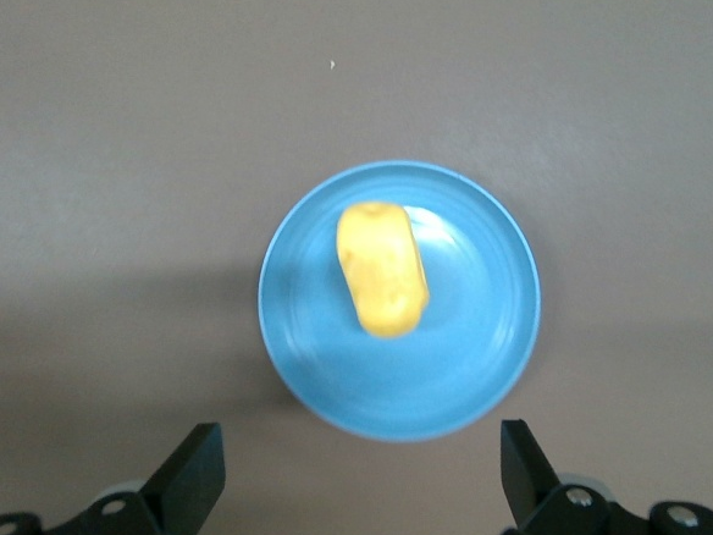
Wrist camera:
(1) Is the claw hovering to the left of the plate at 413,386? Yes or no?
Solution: yes
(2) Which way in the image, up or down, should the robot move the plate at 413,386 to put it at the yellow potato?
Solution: up
